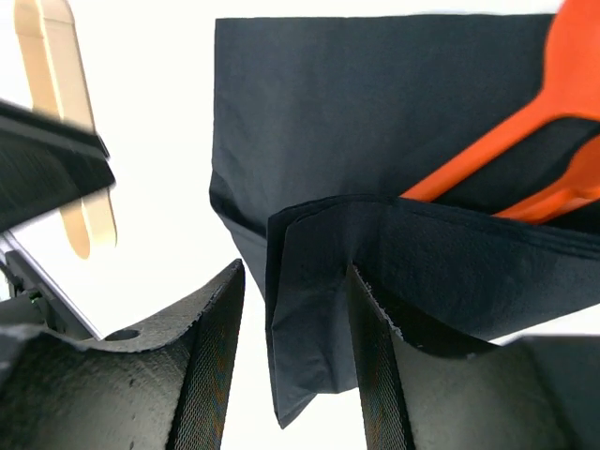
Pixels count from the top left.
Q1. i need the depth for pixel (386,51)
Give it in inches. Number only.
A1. 5.2

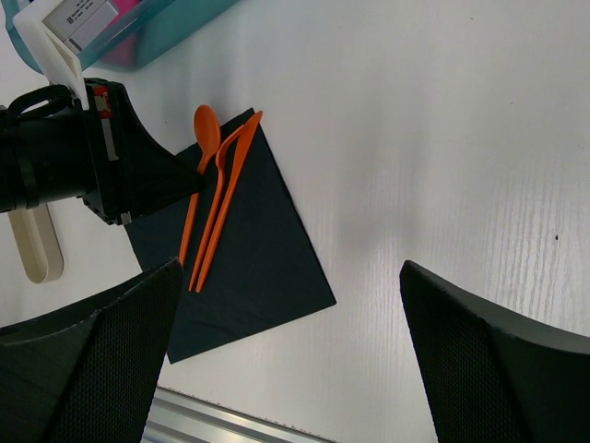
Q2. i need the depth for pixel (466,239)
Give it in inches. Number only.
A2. 10.9

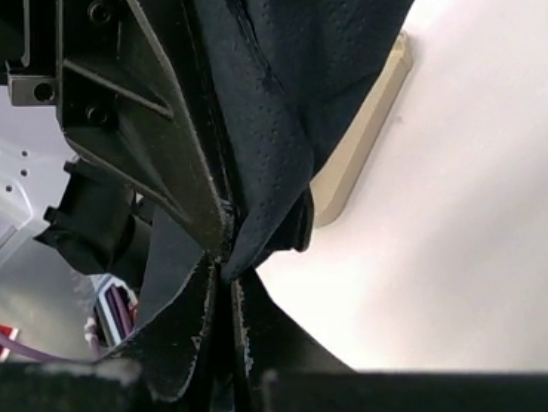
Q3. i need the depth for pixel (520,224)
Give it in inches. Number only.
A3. 16.0

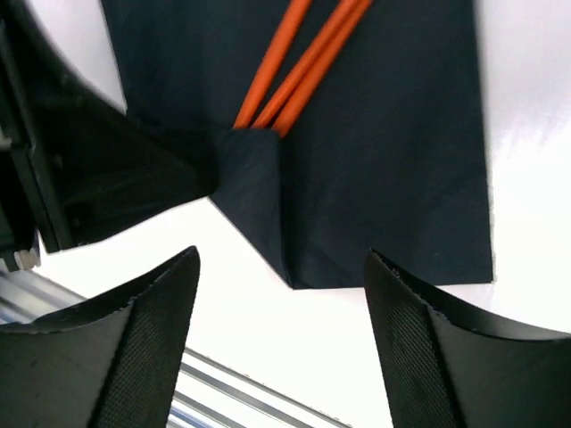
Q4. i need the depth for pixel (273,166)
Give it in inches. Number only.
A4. 7.8

